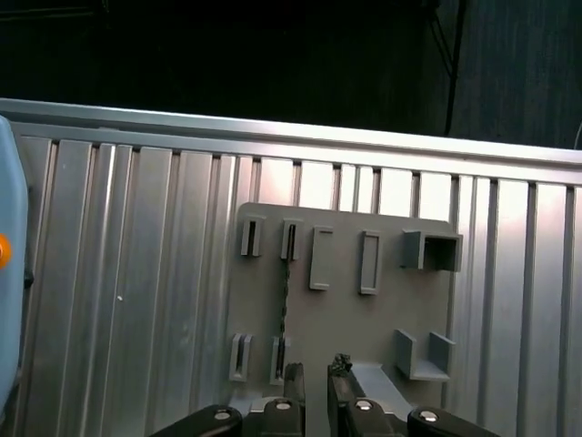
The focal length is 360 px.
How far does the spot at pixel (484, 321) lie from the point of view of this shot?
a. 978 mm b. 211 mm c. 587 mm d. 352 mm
d
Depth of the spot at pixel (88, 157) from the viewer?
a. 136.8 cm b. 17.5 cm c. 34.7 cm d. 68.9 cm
c
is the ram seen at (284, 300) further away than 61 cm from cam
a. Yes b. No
b
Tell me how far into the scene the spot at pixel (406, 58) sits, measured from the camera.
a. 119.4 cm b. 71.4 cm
a
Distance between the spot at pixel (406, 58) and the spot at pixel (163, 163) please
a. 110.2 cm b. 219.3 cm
a
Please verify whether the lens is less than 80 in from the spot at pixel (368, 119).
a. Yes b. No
a
